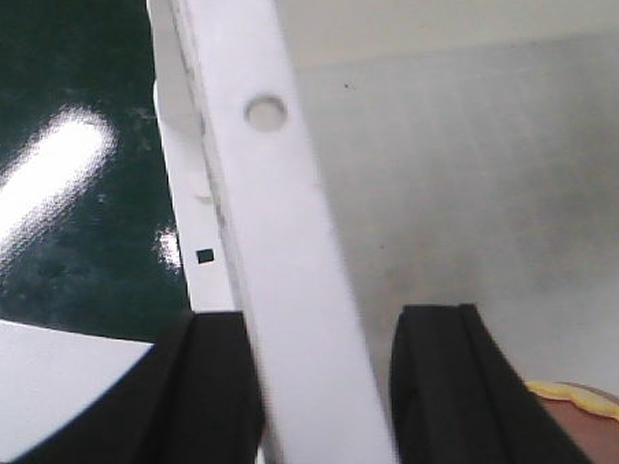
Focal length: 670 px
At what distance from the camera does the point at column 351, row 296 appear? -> Approximately 10.3 cm
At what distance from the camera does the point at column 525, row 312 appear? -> Approximately 34.9 cm
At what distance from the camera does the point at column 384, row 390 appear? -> Approximately 29.8 cm
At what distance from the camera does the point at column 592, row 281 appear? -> Approximately 36.0 cm
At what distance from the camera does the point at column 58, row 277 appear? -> Approximately 38.0 cm
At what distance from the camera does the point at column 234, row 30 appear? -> Approximately 11.4 cm
